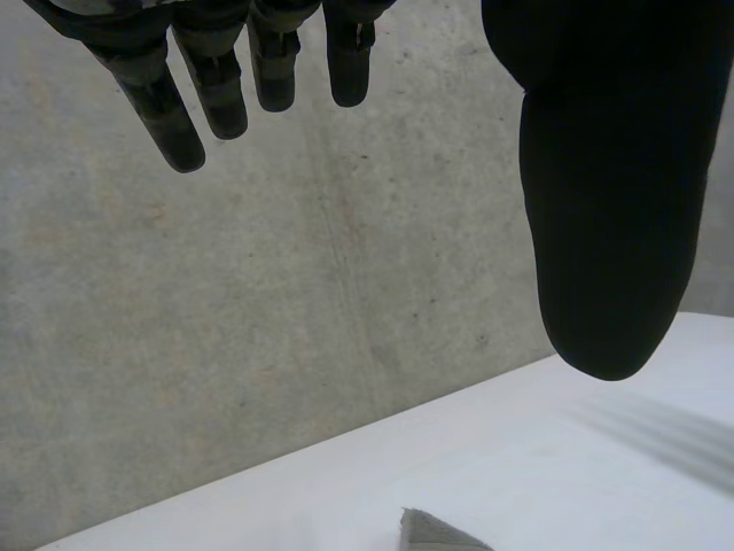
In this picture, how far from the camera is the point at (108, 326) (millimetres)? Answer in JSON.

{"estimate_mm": 632}

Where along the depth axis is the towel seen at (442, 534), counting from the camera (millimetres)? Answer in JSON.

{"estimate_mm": 452}

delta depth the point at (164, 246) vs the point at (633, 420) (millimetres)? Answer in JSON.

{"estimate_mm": 89}

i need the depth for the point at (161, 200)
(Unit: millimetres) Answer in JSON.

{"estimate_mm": 643}

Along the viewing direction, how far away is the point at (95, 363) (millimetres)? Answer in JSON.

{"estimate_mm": 630}

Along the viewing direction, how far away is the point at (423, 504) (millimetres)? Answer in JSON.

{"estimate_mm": 506}

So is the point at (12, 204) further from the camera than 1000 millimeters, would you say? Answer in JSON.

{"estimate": false}

